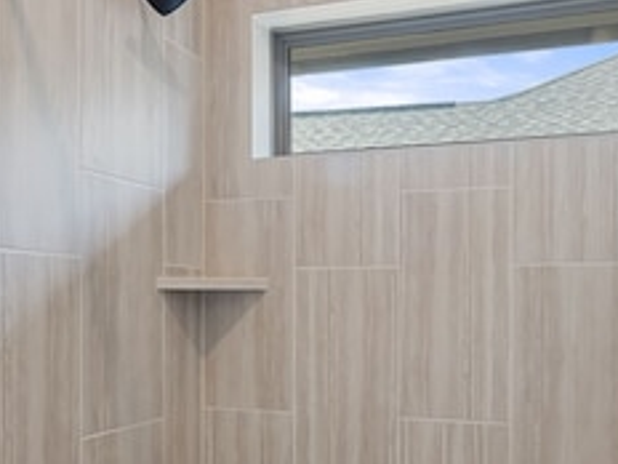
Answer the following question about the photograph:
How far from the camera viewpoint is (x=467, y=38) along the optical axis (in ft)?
6.11

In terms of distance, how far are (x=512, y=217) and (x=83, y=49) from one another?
3.32 feet

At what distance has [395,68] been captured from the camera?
1.94 metres

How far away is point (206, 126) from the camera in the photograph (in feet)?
6.50

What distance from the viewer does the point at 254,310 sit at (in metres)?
1.86

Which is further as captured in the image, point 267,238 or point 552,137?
point 267,238

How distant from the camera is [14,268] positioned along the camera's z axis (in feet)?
4.45

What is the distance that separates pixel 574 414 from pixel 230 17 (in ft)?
4.56

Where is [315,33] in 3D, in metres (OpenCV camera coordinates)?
(0.04, -0.55, 2.03)

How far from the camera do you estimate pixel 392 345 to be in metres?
1.69

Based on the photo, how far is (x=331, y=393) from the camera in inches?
68.7

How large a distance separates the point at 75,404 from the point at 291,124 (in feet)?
3.24

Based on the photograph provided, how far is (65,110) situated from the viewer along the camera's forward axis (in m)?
1.51

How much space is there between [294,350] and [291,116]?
0.69 metres

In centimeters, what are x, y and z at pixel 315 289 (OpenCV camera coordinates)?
(3, 16, 180)

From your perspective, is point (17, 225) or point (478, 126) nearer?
point (17, 225)

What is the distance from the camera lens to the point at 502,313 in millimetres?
1586

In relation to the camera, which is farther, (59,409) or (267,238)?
(267,238)

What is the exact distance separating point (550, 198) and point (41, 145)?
3.59 feet

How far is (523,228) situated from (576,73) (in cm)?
45

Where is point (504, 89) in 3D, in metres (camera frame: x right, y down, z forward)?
(0.53, -0.37, 1.78)
